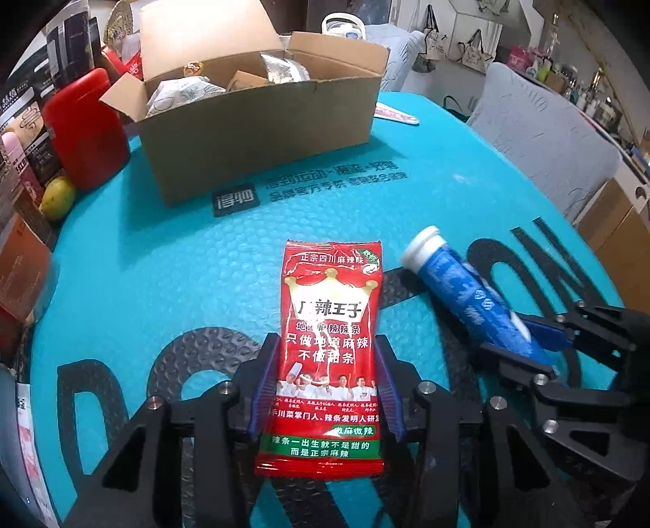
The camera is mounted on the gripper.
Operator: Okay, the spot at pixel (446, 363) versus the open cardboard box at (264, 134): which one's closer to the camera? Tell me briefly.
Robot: The spot at pixel (446, 363) is in front.
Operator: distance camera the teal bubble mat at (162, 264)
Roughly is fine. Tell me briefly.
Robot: Maybe 148mm.
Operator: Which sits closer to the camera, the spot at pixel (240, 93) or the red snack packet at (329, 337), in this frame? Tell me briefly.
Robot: The nearer one is the red snack packet at (329, 337).
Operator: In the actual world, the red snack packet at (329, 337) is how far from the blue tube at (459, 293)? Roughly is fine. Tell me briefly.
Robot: Approximately 75mm.
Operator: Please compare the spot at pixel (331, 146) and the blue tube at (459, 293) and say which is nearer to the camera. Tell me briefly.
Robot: It looks like the blue tube at (459, 293) is nearer.
